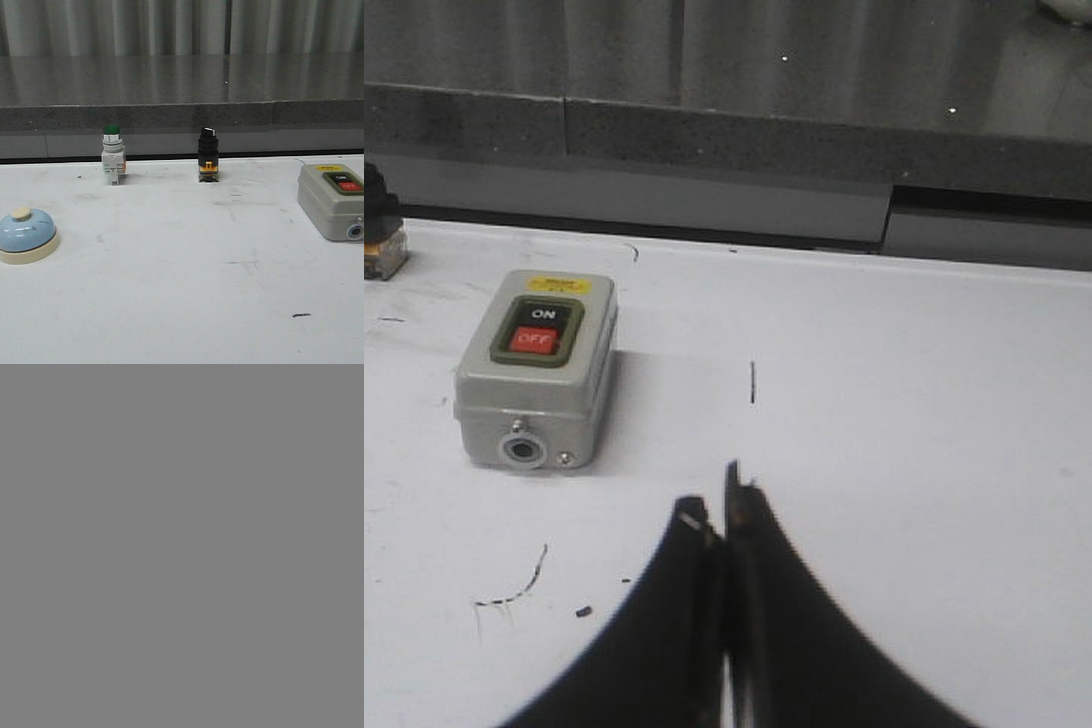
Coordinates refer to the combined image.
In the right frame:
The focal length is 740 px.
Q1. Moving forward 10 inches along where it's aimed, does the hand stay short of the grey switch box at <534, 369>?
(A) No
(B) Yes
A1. (A)

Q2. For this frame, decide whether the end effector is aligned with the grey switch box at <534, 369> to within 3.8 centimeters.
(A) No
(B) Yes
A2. (A)

